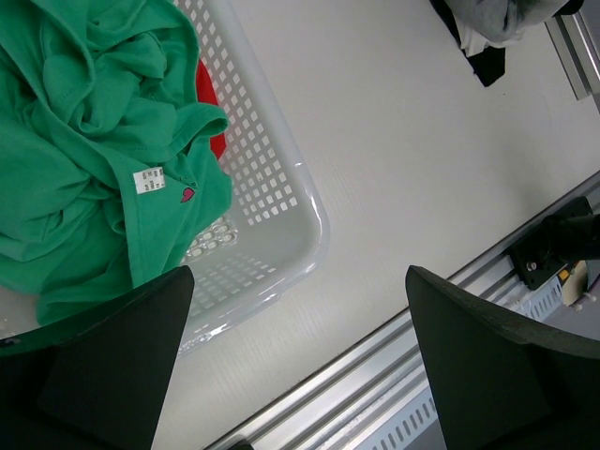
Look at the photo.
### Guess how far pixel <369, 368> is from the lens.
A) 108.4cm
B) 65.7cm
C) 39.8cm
C)

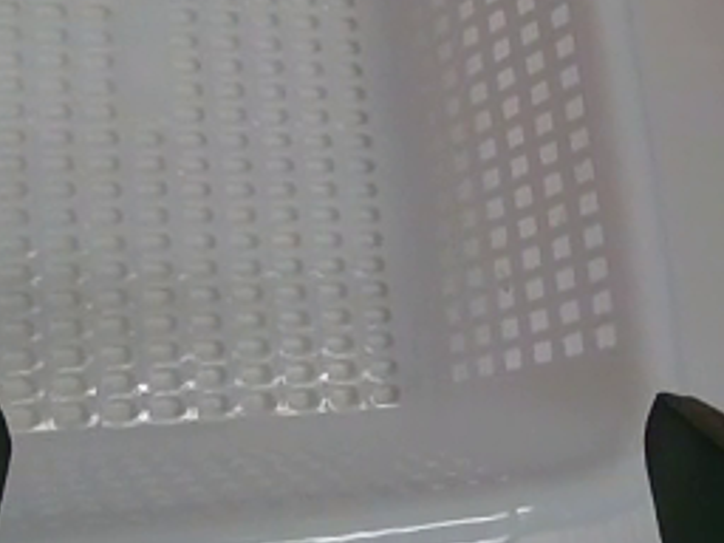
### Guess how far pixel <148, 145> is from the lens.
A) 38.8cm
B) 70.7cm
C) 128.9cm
A)

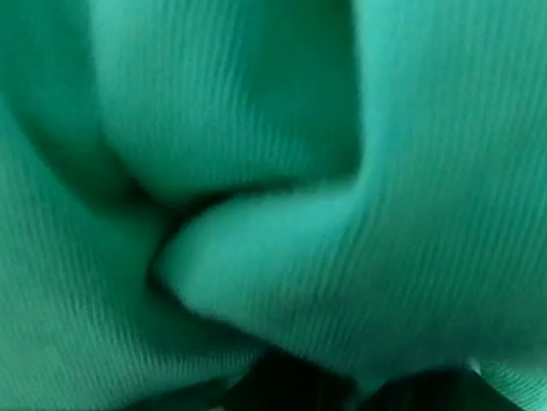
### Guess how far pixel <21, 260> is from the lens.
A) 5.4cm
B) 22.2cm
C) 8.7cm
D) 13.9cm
C)

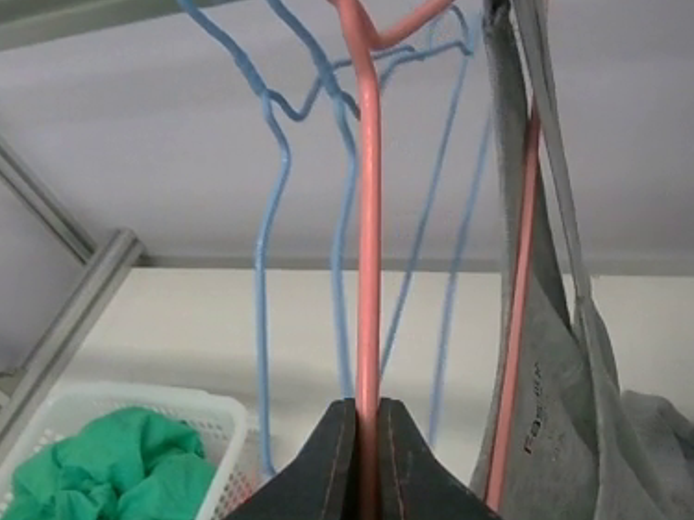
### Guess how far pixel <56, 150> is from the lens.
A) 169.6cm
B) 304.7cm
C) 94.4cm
C)

